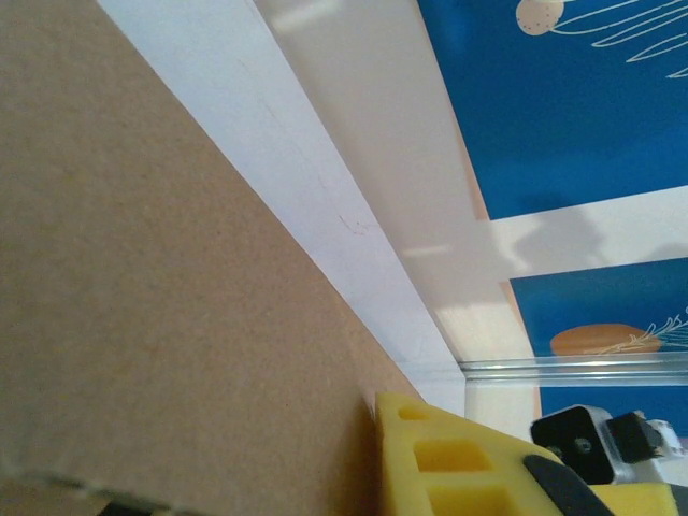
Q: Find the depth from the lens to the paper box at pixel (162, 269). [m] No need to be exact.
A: The range from the camera to the paper box at pixel (162, 269) is 0.05 meters.
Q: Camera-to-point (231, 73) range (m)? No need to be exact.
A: From the viewpoint of this photo, point (231, 73) is 0.32 meters away.
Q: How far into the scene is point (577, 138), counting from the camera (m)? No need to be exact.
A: Seen from the camera, point (577, 138) lies at a depth of 0.42 meters.
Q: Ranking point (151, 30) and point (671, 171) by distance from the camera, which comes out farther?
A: In terms of distance to the camera, between point (151, 30) and point (671, 171) the larger belongs to point (671, 171).
